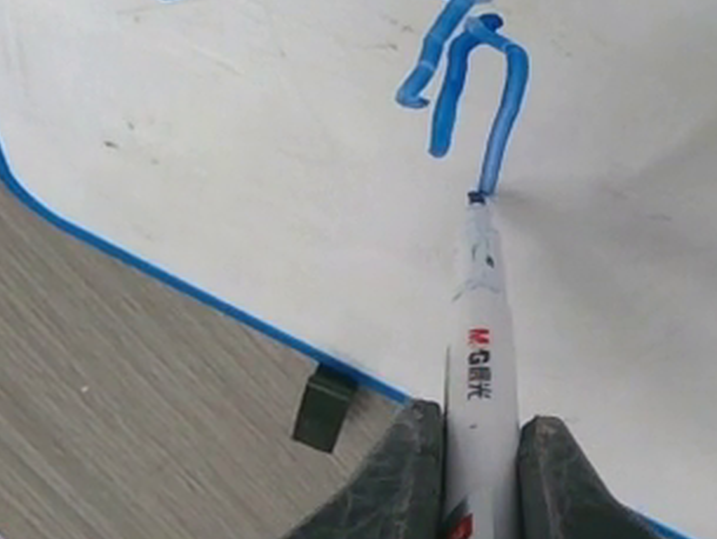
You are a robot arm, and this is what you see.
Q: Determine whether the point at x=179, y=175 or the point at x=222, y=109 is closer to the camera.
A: the point at x=222, y=109
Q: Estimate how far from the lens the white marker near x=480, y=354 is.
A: approx. 14.2 cm
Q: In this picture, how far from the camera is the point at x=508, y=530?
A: approx. 11.4 cm
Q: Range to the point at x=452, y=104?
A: approx. 17.1 cm
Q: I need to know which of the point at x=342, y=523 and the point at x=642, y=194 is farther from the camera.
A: the point at x=642, y=194
